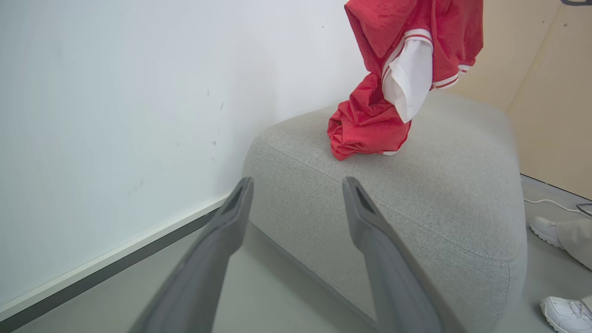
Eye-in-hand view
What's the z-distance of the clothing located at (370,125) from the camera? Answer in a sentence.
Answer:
That's 39.4 cm.
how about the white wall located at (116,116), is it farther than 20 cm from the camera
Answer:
yes
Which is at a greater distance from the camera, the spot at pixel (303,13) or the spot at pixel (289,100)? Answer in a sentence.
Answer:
I think the spot at pixel (289,100).
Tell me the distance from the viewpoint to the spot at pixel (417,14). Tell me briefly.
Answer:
Around 29.3 cm.
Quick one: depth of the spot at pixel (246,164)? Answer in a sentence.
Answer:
The depth is 51.6 cm.
